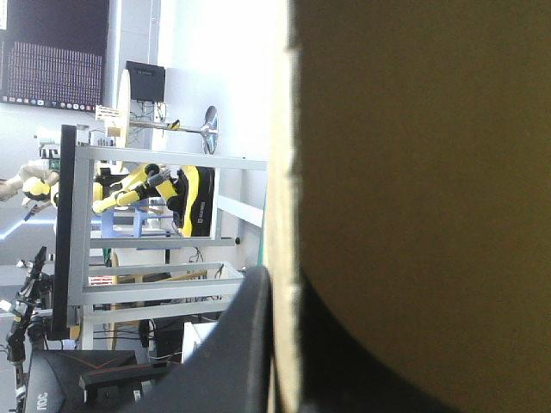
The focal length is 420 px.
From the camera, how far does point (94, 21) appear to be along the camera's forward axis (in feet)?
17.207

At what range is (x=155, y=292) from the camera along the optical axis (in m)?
2.005

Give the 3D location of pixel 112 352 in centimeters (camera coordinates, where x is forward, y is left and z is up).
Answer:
(177.6, 66.1, -69.1)

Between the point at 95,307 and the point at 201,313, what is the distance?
60.3cm

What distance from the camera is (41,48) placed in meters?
5.011

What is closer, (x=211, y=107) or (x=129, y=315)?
(x=129, y=315)

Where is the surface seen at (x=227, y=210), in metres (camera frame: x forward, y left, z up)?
(3.411, 0.359, -0.202)

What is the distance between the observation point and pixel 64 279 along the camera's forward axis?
1661mm

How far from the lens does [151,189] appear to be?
352.1 centimetres

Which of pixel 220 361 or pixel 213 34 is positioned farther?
pixel 213 34

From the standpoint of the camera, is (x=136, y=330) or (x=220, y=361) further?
(x=136, y=330)

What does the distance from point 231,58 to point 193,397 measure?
11.575 ft

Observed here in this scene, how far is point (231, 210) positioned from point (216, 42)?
152.0 cm

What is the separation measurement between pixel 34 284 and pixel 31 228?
3.037 m

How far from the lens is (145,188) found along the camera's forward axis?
137.61 inches

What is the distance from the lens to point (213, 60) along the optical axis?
3828 millimetres

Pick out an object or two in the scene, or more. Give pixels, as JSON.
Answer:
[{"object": "board", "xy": [414, 171]}]

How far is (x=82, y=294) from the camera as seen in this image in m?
1.768
